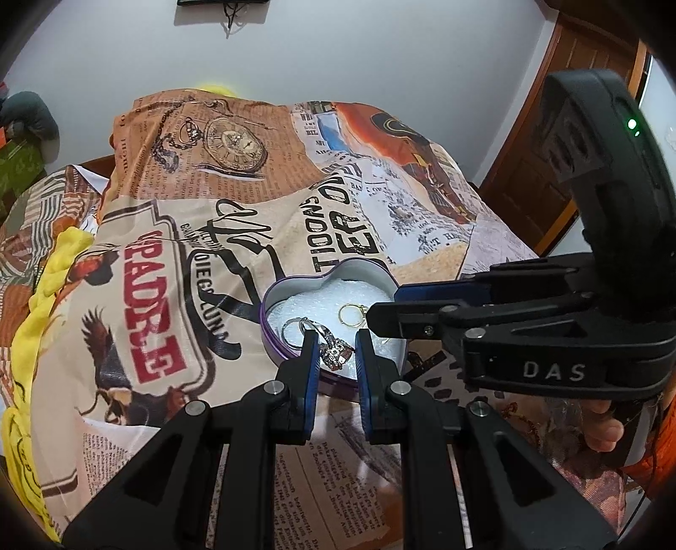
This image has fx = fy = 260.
What is the depth value of the stone @ (334,353)?
A. 9.9 inches
B. 6.1 inches
C. 3.7 inches
D. 2.3 inches

B. 6.1 inches

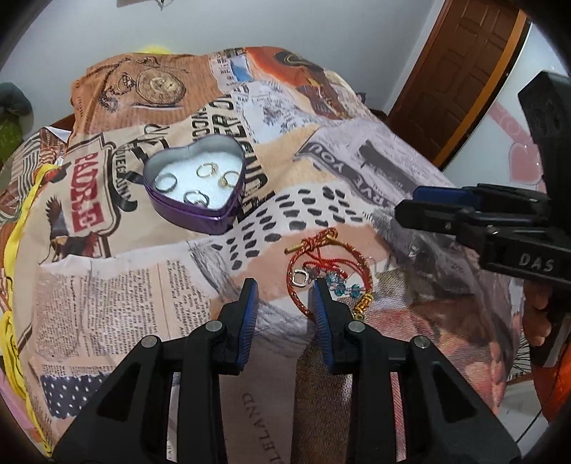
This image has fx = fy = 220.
What is the depth value of the big bed cover @ (142,285)?
A. 3.3 inches
B. 5.5 inches
C. 2.0 inches
D. 9.0 inches

B. 5.5 inches

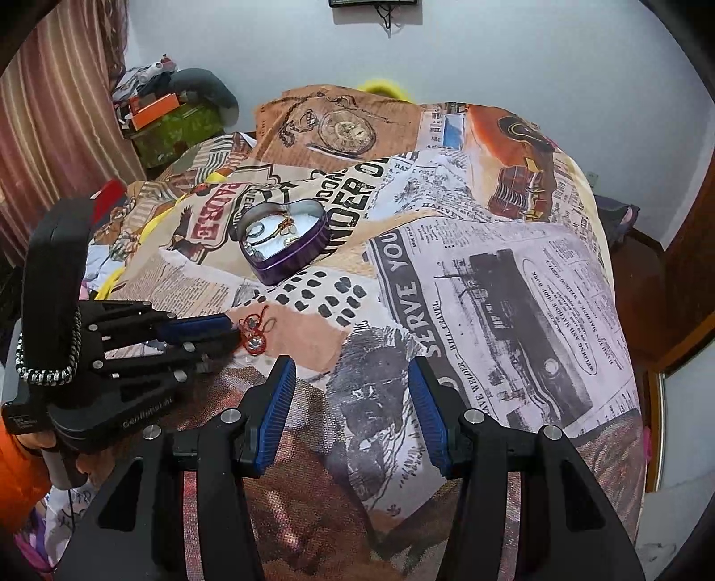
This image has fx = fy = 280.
What is the depth value of the bedspread @ (491,267)?
A. 8.9 inches
B. 18.8 inches

A. 8.9 inches

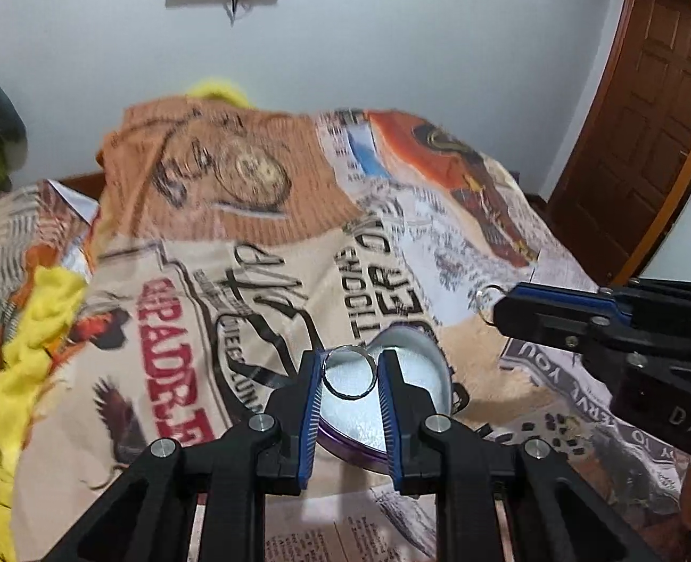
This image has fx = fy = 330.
What is the depth value of the spot at pixel (365,138)?
A. 77.9 inches
B. 14.4 inches
C. 25.3 inches
D. 44.4 inches

C. 25.3 inches

